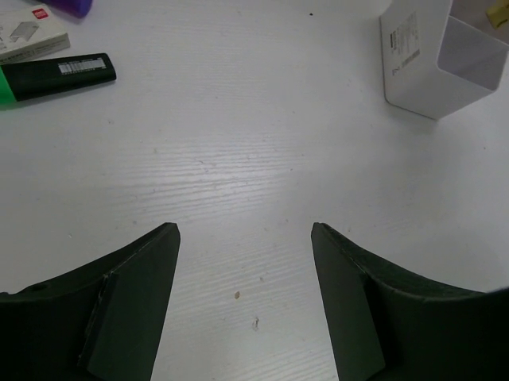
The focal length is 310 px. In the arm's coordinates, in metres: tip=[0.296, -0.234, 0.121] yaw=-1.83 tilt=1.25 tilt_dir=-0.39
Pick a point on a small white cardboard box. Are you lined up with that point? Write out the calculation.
Small white cardboard box: pixel (28, 31)
Spot straight below the gripper: (199, 258)
Offset right in the picture ≈ -0.141 m
Offset up in the picture ≈ 0.157 m
Picture right, in the arm's axes = (cos(yaw), sin(yaw)) = (cos(-1.83), sin(-1.83)) = (-0.256, -0.967)
Picture up, in the arm's axes = (-sin(yaw), cos(yaw)) = (0.967, -0.256)
Move = offset right · picture right + offset up · picture up = -0.141 · (-0.256, -0.967) + 0.157 · (0.967, -0.256) = (0.188, 0.096) m
New position = tip + move = (0.296, -0.234) + (0.188, 0.096) = (0.484, -0.138) m
Length of the move = √(0.188² + 0.096²) = 0.211 m
Lined up (within 0.02 m)? 0.211 ≥ 0.02, so no
